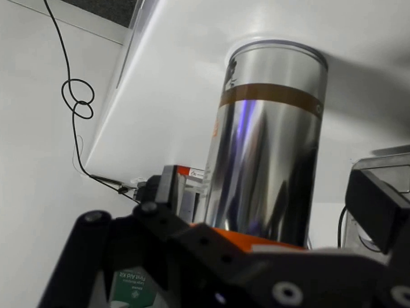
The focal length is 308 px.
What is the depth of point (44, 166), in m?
1.60
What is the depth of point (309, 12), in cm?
17.5
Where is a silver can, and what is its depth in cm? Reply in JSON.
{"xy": [267, 155], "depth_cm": 18.3}
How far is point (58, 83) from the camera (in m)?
1.70
